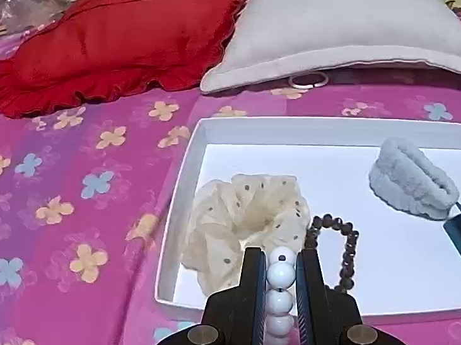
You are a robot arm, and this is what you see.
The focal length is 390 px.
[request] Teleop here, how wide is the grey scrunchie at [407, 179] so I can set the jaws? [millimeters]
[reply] 54 mm or so.
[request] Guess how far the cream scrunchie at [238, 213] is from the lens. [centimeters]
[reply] Roughly 30.9 cm from the viewpoint.
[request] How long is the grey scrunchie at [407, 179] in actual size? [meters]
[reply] It comes to about 0.081 m.
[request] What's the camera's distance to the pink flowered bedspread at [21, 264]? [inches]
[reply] The camera is 11.8 in from the pink flowered bedspread at [21, 264].
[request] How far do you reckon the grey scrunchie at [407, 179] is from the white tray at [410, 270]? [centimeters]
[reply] roughly 7.8 cm
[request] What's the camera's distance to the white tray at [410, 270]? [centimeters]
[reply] Around 30.1 cm.
